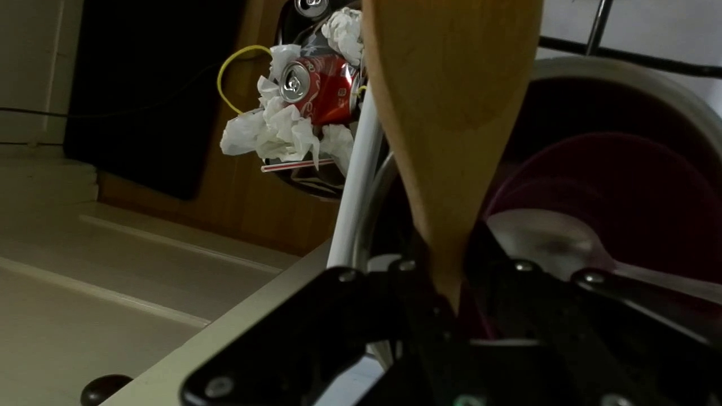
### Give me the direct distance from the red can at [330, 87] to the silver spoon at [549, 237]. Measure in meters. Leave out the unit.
0.437

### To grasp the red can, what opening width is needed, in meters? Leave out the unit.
0.104

